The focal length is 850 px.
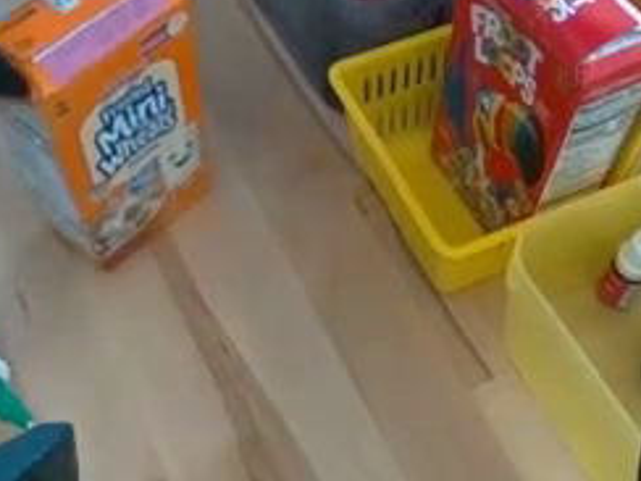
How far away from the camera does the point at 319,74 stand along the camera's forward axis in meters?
0.442

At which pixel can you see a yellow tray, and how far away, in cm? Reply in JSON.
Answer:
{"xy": [382, 103], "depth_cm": 41.6}

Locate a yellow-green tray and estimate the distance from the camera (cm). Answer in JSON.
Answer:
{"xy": [600, 411], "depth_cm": 30.4}

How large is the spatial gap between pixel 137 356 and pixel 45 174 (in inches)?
3.42

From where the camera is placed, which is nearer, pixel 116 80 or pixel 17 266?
pixel 116 80

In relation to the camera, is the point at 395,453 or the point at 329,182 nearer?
the point at 395,453

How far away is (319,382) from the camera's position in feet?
1.202

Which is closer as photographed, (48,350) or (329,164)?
(48,350)

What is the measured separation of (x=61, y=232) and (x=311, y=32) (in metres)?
0.152

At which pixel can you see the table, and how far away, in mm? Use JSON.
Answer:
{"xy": [279, 432], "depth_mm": 354}

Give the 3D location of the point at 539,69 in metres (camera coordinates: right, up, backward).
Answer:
(0.080, 0.062, -0.323)

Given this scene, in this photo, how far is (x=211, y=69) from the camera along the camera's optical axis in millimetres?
467

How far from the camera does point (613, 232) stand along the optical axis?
36.7 centimetres

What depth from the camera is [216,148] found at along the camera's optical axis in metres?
0.437

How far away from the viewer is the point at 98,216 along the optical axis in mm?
359

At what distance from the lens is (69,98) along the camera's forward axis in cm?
30.6

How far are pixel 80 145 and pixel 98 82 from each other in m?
0.026

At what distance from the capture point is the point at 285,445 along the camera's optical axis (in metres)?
0.351

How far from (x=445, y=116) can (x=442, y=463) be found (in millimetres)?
157

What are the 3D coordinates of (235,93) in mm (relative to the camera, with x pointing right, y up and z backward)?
(-45, 76, -458)
